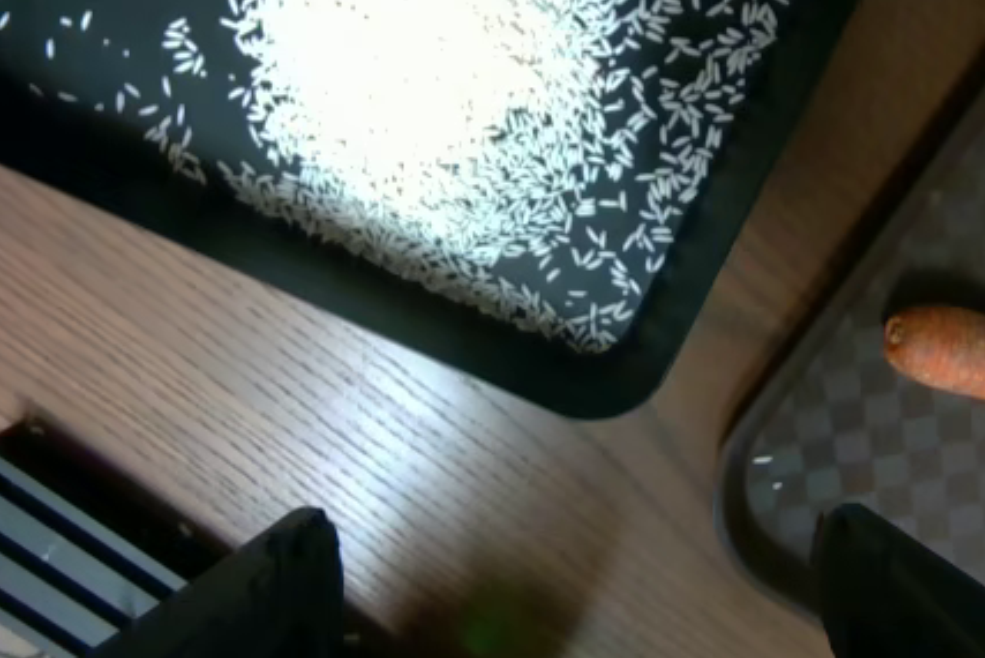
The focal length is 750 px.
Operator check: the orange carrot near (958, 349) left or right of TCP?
The orange carrot is positioned to the gripper's right.
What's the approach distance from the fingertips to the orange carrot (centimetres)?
Looking down the gripper's axis, the fingertips are behind the orange carrot by 13.4 centimetres.
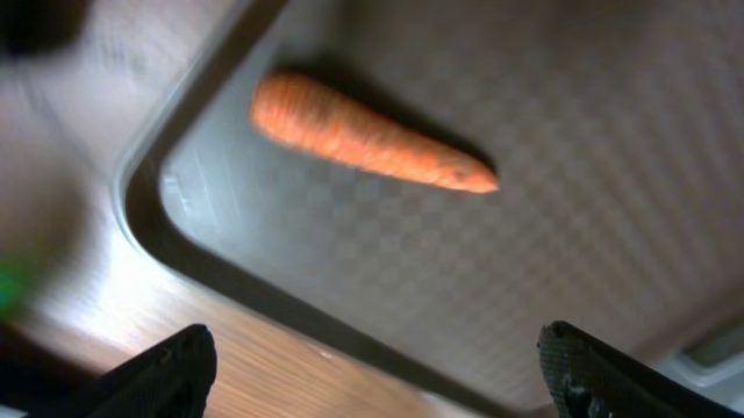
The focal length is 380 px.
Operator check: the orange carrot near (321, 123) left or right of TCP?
The orange carrot is positioned to the gripper's left.
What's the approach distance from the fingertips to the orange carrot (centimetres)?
Looking down the gripper's axis, the fingertips are behind the orange carrot by 8.3 centimetres.
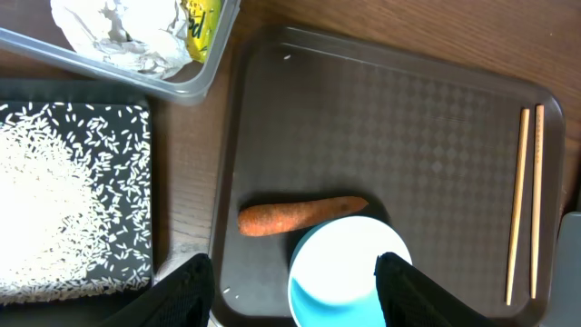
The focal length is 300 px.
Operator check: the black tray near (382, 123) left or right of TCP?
The black tray near (382, 123) is positioned to the gripper's right.
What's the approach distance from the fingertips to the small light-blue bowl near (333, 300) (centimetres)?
Looking down the gripper's axis, the fingertips are behind the small light-blue bowl by 14.2 centimetres.
